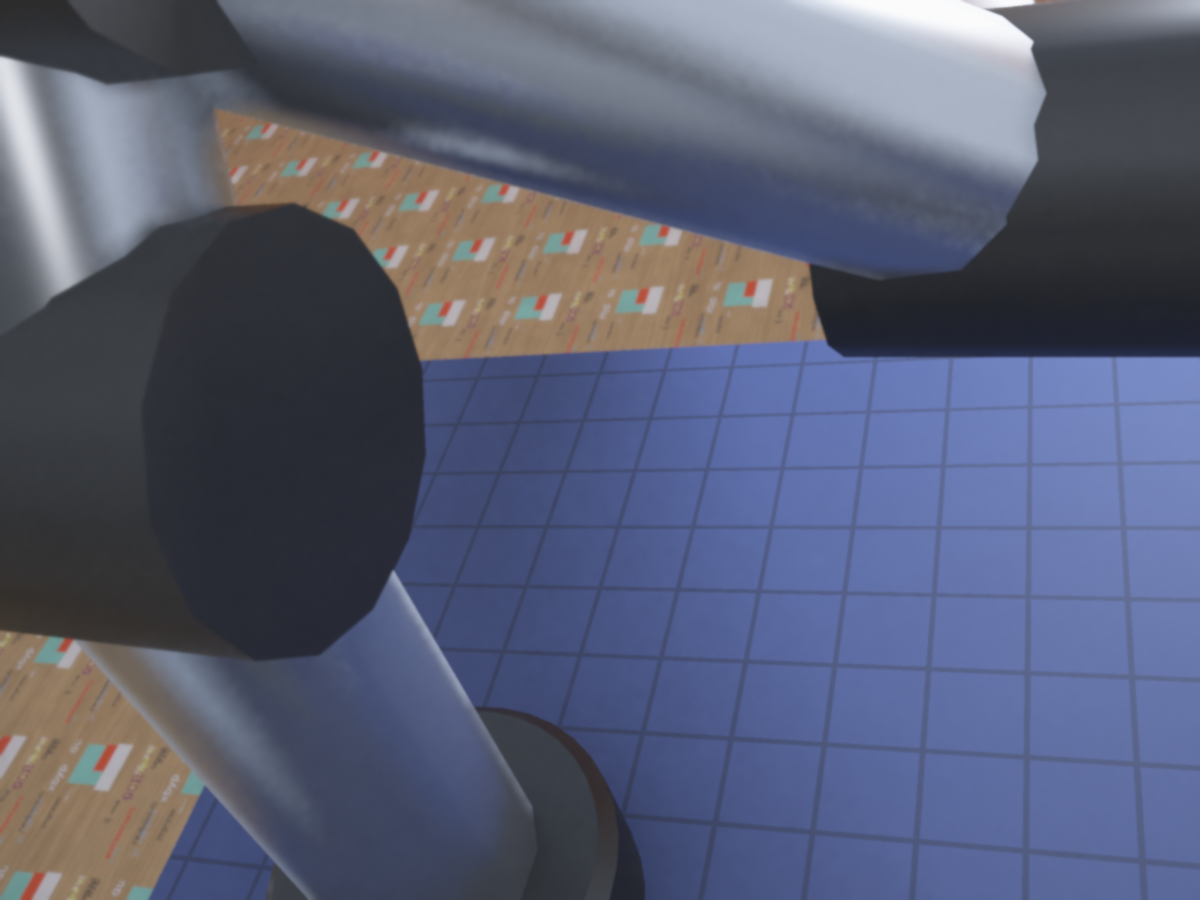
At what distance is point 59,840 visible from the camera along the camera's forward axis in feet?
4.863

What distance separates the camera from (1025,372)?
0.421 meters

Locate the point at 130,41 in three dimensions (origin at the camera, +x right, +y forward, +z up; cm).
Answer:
(-5.9, 15.9, 5.2)

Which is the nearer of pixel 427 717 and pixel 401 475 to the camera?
pixel 401 475

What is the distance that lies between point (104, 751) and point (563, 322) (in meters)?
0.890

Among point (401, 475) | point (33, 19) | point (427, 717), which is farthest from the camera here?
point (427, 717)

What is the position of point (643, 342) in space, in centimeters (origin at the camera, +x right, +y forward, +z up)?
(6.5, 185.8, 15.9)

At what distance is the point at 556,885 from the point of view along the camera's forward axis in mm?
294

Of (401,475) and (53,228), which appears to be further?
(401,475)

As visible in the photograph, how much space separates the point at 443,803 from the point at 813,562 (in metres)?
0.165

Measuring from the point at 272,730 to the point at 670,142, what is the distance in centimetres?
12.5

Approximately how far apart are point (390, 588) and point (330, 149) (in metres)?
2.494

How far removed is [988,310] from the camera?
239 millimetres

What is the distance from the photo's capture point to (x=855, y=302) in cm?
24.6

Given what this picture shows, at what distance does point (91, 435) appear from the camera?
0.166 m

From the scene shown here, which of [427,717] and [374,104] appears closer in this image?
[374,104]

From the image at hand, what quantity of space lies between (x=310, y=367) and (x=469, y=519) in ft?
0.823

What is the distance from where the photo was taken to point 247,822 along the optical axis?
0.254 m

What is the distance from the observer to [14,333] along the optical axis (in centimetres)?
17.6

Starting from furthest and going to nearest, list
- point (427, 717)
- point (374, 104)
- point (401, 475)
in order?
point (427, 717) > point (401, 475) > point (374, 104)

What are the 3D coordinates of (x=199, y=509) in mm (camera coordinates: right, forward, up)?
(-55, 173, -8)

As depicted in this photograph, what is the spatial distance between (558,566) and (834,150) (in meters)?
0.230

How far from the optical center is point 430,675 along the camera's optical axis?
25.4cm
